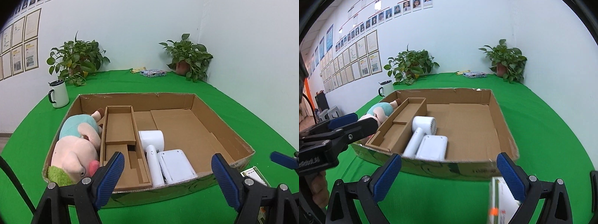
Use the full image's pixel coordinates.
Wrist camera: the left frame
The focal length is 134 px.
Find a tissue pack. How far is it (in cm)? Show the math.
Position in the image: (153, 72)
Edges: (139, 73), (166, 73)
Span in pixels = 166 − 139 = 27 px
True span ≈ 22.0 cm
Distance = focal length × true span ÷ span in pixels = 134 × 22.0 ÷ 27 = 109.2 cm
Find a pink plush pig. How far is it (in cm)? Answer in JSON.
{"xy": [77, 151], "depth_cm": 17.8}
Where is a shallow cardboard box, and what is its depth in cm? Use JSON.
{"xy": [231, 138], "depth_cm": 34.5}
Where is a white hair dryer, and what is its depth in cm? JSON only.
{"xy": [152, 142], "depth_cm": 29.2}
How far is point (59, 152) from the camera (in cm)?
16.4
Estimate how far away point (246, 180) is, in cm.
7.2
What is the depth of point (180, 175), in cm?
24.8
